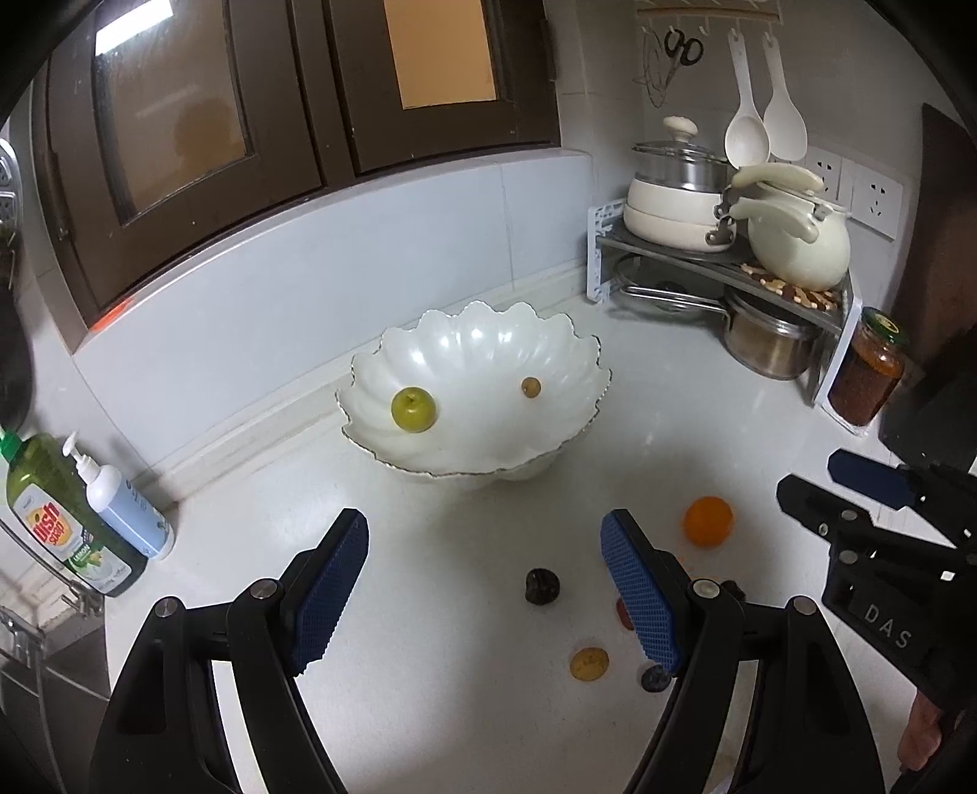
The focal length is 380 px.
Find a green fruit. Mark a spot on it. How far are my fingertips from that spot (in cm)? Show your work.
Where the fingertips would meet: pixel (484, 512), depth ≈ 13.1 cm
Green fruit: pixel (412, 406), depth ≈ 38.5 cm
Ahead = object depth - fingertip depth = 38.5 - 13.1 = 25.4 cm
Right of the fingertips ≈ -7.5 cm
Down from the fingertips ≈ -4.3 cm
Total distance = √(ahead² + right² + down²) = √(25.4² + (-7.5)² + (-4.3)²) = 26.8 cm
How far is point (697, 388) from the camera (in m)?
0.422
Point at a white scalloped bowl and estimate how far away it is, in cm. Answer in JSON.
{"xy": [473, 360], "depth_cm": 48.7}
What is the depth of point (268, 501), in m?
0.372
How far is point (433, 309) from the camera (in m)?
0.501
